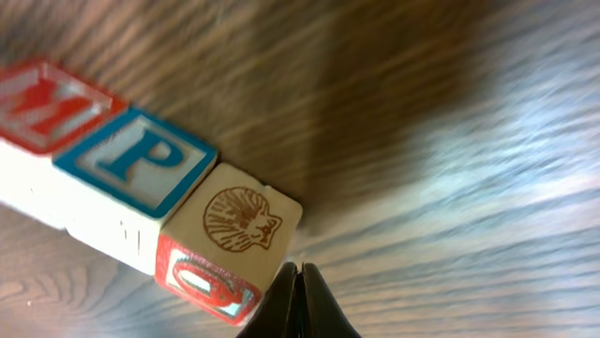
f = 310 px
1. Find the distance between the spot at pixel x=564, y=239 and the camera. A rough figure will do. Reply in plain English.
About 8 centimetres from the camera.
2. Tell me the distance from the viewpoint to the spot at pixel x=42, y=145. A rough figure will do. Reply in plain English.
The depth is 7 centimetres.
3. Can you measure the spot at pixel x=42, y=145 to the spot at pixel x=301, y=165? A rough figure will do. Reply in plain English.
About 6 centimetres, straight-line.
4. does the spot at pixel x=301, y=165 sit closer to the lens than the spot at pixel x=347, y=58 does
no
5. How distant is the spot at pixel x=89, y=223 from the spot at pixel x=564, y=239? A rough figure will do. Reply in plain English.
Looks like 12 centimetres.
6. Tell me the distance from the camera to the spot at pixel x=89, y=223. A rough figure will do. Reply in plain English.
Estimated at 8 centimetres.
